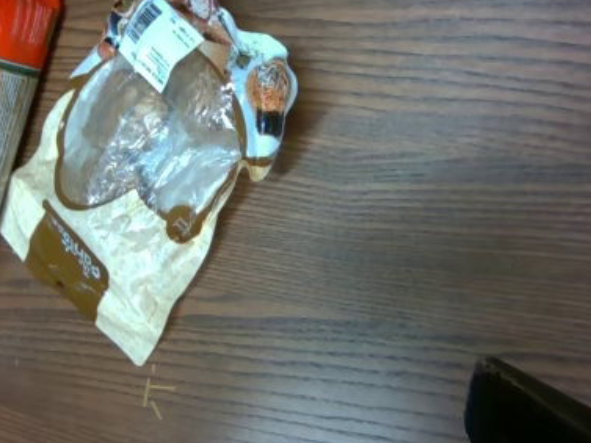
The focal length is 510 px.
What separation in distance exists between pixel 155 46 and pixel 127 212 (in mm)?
96

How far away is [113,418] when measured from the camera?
0.34m

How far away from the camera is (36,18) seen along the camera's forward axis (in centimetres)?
29.2

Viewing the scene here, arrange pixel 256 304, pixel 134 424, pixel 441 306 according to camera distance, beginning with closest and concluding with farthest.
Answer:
pixel 441 306 < pixel 256 304 < pixel 134 424

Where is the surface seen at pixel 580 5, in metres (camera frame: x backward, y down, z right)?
(-0.248, -0.099, 0.129)

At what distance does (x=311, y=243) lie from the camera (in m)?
0.29

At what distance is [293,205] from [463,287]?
0.10 meters

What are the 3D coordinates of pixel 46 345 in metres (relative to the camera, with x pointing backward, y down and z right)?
(-0.347, 0.090, -0.179)

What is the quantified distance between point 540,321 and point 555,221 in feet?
0.16

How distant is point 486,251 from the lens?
271 mm

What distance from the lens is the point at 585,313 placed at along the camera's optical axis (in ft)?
0.87

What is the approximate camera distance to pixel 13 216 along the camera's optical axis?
0.33 meters

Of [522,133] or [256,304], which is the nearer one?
[522,133]

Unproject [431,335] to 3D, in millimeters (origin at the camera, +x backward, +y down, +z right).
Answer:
(-283, 60, 70)

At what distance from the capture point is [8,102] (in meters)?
0.30

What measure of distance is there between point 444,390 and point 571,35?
185mm

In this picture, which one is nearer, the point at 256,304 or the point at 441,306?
the point at 441,306

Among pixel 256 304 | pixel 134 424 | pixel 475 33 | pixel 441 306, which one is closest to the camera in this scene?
pixel 475 33

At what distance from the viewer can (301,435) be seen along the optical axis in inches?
12.13

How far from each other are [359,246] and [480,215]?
0.202ft

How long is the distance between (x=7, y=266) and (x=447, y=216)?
299 millimetres

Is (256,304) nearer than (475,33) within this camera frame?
No

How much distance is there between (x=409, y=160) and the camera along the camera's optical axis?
0.899 feet
